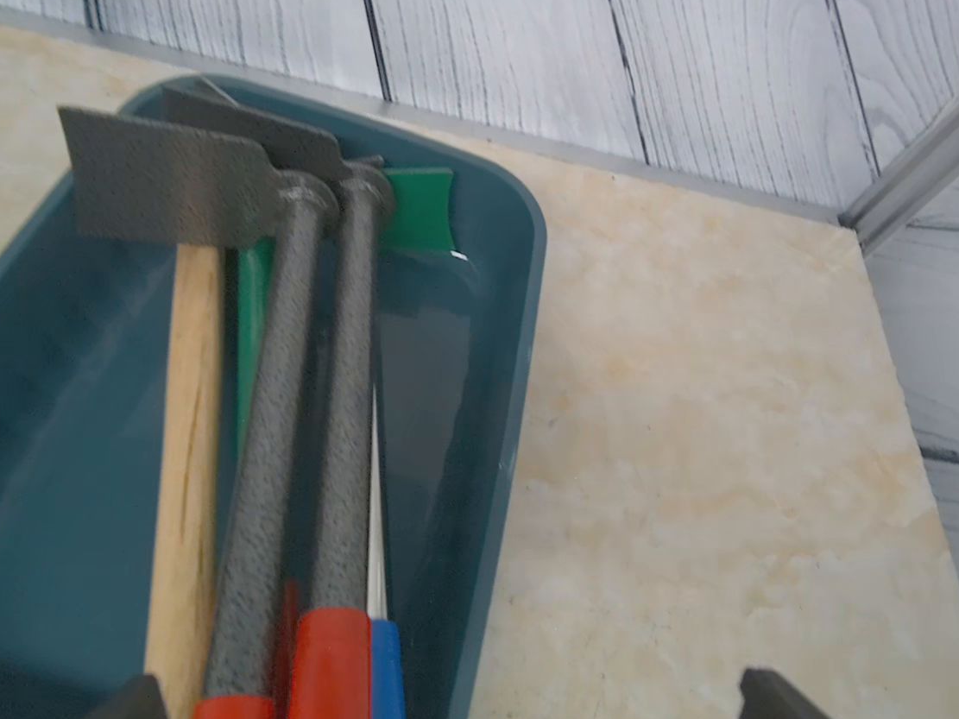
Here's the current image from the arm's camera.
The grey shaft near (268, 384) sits 9.4 in from the camera.
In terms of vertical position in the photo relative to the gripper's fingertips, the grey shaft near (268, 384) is further up.
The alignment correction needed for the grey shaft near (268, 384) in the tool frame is 3.2 in left and 1.3 in down.
